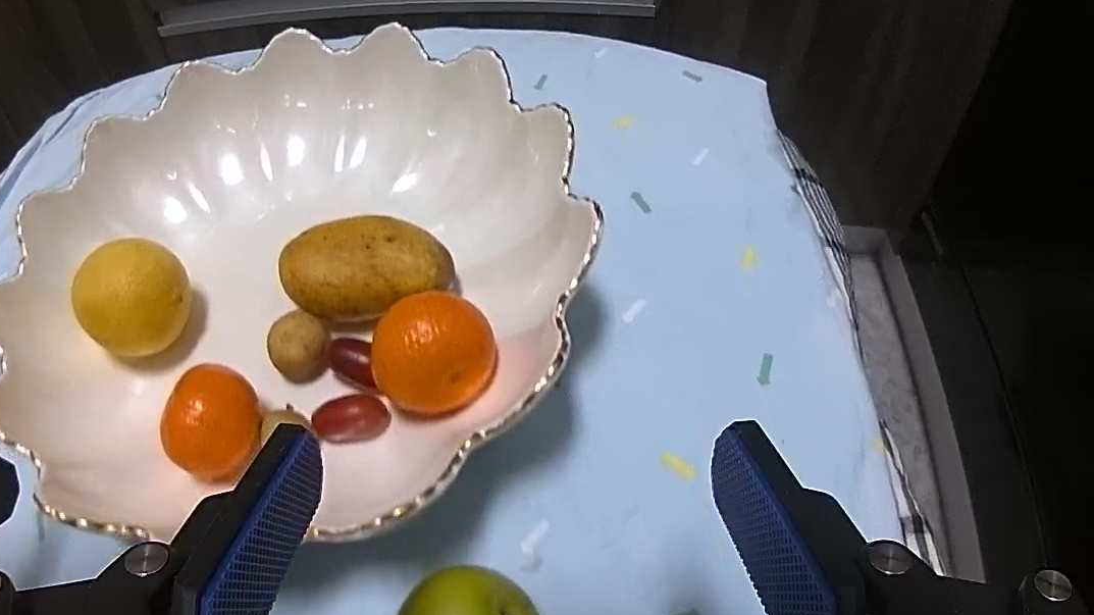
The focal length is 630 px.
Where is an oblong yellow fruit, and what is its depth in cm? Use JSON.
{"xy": [345, 269], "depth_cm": 25.3}
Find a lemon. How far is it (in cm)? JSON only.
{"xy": [129, 288], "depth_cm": 23.4}
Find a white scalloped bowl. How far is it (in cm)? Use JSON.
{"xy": [243, 159], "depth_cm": 32.7}
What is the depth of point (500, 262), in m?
0.279
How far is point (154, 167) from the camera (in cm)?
30.8
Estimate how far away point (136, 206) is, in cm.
30.2
